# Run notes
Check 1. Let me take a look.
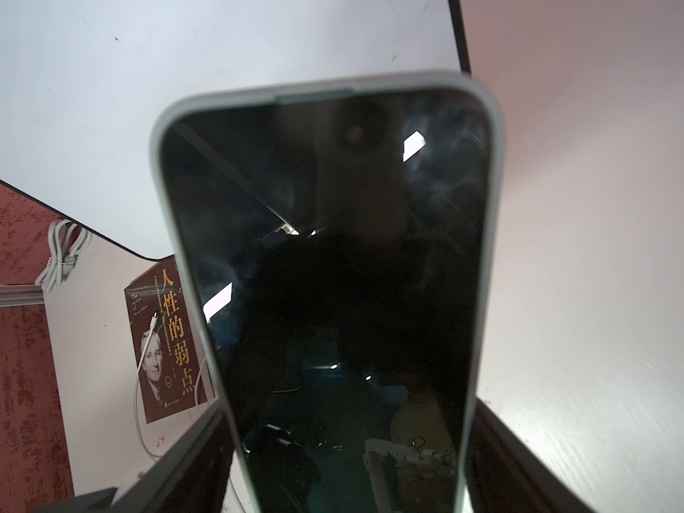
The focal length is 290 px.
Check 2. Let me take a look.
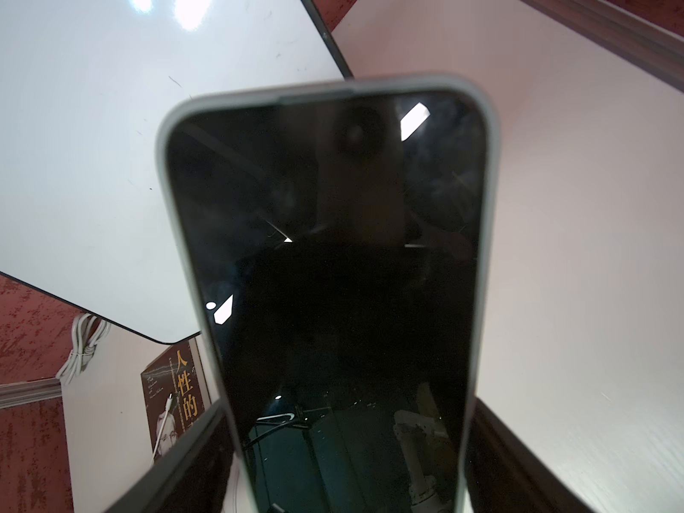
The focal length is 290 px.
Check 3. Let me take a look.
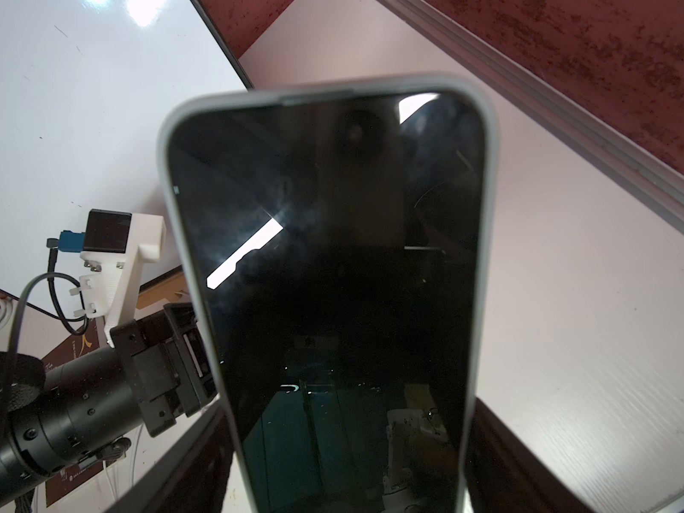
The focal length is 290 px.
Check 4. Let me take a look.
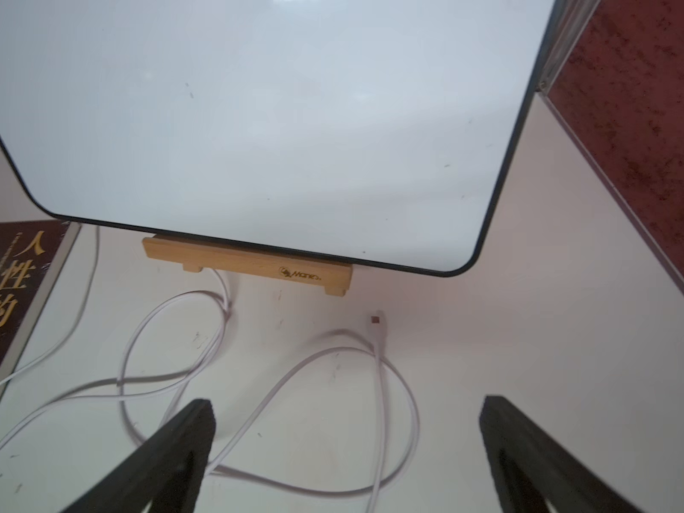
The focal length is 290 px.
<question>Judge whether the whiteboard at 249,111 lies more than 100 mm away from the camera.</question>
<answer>Yes</answer>
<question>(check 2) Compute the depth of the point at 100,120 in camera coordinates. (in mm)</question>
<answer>204 mm</answer>
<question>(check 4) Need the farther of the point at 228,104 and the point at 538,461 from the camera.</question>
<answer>The point at 228,104</answer>
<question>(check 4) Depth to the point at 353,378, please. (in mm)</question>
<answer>256 mm</answer>
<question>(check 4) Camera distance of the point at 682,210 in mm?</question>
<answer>329 mm</answer>
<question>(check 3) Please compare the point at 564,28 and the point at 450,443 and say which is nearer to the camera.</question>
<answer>The point at 450,443</answer>
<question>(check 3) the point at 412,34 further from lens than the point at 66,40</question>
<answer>Yes</answer>
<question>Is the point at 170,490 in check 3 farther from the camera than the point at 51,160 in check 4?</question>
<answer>No</answer>
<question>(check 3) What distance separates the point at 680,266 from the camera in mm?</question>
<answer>240 mm</answer>
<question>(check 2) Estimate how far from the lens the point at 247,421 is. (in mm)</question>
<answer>88 mm</answer>
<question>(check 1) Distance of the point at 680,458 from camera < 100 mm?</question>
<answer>No</answer>
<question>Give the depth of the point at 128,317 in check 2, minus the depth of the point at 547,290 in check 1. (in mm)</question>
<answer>140 mm</answer>
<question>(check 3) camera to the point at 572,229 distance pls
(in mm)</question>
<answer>273 mm</answer>
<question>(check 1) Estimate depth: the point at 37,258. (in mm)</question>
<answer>633 mm</answer>
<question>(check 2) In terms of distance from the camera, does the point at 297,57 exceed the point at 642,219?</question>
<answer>No</answer>
